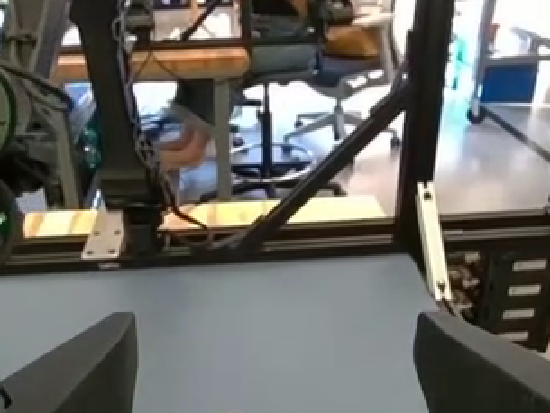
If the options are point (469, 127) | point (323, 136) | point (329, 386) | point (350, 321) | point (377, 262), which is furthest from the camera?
point (469, 127)

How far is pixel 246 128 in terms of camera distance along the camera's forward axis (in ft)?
8.920

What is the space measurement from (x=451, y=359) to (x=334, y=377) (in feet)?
1.672

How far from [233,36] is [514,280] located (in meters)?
1.302

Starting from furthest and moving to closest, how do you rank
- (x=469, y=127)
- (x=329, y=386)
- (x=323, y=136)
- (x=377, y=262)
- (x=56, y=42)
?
(x=469, y=127) > (x=323, y=136) > (x=377, y=262) > (x=329, y=386) > (x=56, y=42)

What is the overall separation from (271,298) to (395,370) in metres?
0.173

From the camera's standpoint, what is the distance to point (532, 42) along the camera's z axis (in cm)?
357.3

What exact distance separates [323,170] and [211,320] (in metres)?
0.232

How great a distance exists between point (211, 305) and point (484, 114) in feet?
10.604

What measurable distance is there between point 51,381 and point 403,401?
530 mm

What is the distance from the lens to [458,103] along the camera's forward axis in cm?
366.3

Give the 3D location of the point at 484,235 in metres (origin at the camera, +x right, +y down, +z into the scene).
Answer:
(0.275, 0.039, 0.802)

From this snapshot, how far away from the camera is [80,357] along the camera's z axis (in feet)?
0.265

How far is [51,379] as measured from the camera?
0.073 metres

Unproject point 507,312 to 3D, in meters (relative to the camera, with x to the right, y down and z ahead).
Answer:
(0.330, 0.153, 0.859)

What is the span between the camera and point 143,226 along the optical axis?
29.14 inches

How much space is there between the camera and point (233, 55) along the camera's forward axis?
1784 millimetres

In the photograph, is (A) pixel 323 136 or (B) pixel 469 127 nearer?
(A) pixel 323 136

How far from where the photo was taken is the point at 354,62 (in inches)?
86.81

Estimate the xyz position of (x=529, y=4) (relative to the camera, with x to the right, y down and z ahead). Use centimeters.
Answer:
(147.0, -117.3, 359.5)

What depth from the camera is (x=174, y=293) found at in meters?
0.702

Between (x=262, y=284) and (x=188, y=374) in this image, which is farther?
(x=262, y=284)
